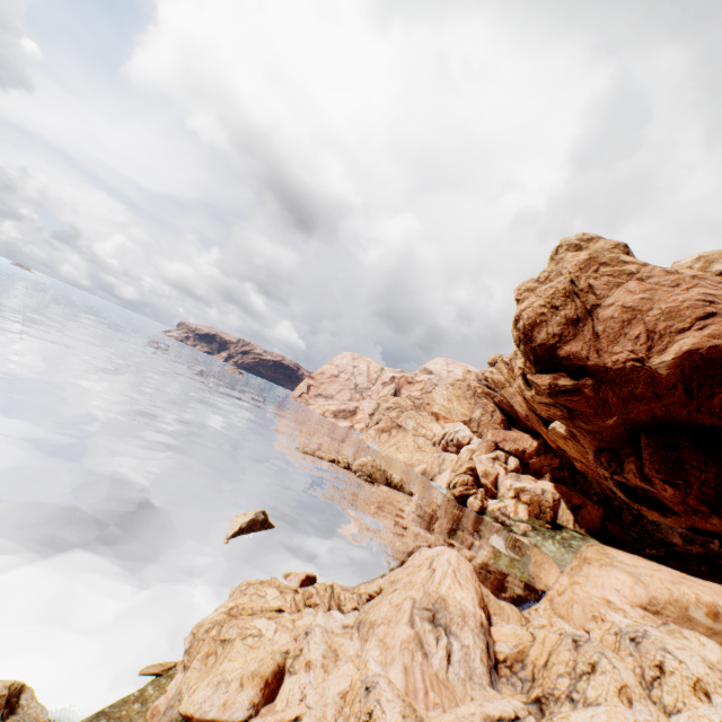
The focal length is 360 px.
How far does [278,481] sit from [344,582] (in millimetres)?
13544

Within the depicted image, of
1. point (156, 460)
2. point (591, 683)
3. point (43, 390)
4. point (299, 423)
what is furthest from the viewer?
point (299, 423)

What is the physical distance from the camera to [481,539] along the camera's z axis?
41.6 meters

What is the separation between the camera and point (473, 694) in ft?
23.8

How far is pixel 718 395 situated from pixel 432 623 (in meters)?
34.1

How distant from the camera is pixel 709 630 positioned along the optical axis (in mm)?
8094

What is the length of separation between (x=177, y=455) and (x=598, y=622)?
1043 inches

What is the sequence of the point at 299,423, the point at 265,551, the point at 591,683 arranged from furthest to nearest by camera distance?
the point at 299,423
the point at 265,551
the point at 591,683

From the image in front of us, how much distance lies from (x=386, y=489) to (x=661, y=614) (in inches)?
1578

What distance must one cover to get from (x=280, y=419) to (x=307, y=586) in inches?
2103

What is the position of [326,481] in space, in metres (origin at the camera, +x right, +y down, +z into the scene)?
(-3.62, 12.63, 37.94)

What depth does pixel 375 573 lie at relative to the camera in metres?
21.4

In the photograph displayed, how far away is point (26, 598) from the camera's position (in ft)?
34.0

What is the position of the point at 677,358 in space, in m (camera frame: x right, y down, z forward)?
(24.83, -0.22, 28.33)

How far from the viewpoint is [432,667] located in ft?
24.5

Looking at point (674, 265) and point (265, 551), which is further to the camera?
point (674, 265)

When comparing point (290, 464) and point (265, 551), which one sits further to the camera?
point (290, 464)

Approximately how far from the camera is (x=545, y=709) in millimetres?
7051

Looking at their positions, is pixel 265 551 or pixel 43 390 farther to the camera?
pixel 43 390

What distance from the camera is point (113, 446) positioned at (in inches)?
921

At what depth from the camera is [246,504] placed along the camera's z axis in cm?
2325

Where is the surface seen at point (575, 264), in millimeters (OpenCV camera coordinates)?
(21766, -9769, 36562)

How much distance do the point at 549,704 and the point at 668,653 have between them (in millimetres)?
2522
